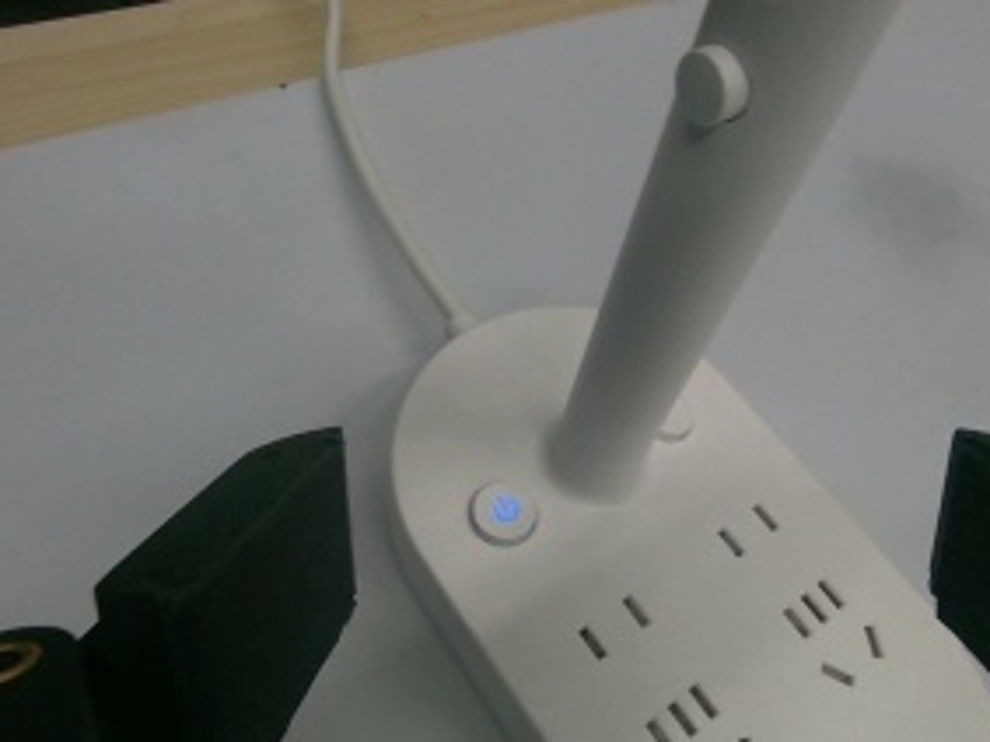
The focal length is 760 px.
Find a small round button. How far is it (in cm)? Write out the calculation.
Location: (505, 512)
Edge pixels: (470, 514), (536, 514)
Size in the image = 536 - 470 = 66 px
Actual size ≈ 1.5 cm
Depth = focal length × actual size / size in the image = 760 × 1.5 / 66 = 17.3 cm
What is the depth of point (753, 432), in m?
0.205
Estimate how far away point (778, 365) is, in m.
0.263
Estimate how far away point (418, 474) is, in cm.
18.1
